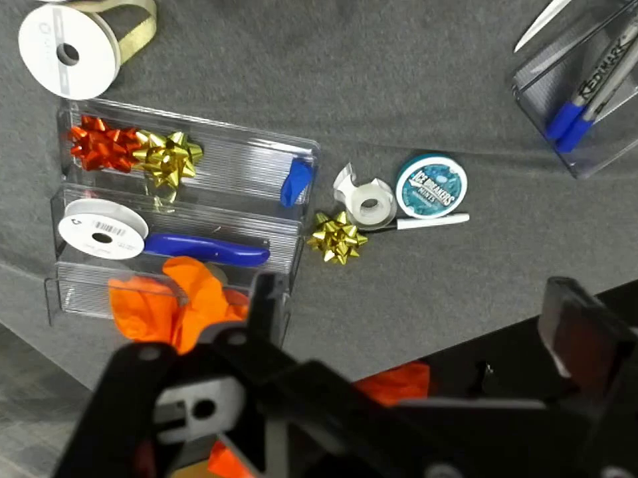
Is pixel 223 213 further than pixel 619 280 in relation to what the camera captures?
No

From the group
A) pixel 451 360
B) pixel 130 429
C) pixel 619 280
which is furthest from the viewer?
pixel 451 360

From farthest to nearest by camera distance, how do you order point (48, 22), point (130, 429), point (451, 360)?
point (451, 360) > point (48, 22) > point (130, 429)

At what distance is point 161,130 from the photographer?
0.50m

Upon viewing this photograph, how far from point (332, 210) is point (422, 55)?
0.640 feet

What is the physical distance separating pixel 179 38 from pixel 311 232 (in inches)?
9.89

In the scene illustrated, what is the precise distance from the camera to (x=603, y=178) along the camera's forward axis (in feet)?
1.82

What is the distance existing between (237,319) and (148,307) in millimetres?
98

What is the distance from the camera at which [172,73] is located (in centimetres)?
47.4

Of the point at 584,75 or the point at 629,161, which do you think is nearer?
the point at 584,75

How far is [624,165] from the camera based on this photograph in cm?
54.5

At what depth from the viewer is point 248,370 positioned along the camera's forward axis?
0.338 ft

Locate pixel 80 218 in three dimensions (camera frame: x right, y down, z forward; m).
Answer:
(-0.230, -0.020, 0.476)

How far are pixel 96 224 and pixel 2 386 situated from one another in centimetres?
168.1

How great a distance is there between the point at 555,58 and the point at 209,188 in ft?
1.25

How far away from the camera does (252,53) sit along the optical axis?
0.47 metres

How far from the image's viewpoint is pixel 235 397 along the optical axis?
0.374 ft

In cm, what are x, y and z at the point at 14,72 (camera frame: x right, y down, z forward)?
(-28.9, -15.9, 47.0)

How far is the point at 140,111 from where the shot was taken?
0.49 meters

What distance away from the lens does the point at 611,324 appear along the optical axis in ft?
0.41

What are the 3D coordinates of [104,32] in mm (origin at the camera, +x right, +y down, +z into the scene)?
(-190, -183, 435)

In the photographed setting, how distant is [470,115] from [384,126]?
0.09 m

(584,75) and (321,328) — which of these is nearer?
(584,75)
